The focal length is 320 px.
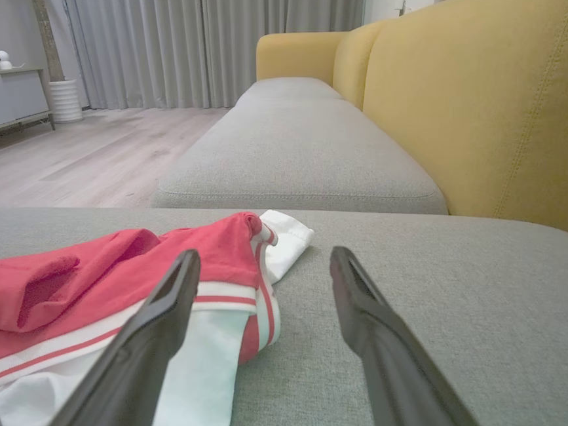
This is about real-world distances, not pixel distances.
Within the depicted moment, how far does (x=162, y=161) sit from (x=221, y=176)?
4.509ft

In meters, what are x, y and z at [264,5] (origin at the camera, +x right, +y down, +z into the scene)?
(-0.196, -2.014, 3.218)

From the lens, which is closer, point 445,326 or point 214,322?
point 214,322

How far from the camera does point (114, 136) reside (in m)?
2.393

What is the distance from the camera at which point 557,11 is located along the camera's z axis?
1.409 feet

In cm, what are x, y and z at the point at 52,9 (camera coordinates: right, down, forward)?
(-222.8, -196.7, 297.8)

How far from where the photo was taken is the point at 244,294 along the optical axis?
181mm

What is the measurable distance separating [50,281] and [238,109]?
3.669 ft

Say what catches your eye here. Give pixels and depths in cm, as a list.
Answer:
- garment [57,291]: 19.7 cm
- yellow backrest [528,101]: 46.3 cm

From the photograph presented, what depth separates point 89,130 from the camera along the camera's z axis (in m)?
2.570

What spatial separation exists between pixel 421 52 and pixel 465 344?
800 millimetres

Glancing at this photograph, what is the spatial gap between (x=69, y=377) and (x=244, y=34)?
3691 mm

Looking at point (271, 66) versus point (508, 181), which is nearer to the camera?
point (508, 181)

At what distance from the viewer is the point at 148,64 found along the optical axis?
342.4cm

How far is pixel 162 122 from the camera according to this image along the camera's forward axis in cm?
286.0

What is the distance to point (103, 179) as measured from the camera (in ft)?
5.084

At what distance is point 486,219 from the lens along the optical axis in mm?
427

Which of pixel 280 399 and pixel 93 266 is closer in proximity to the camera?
pixel 280 399
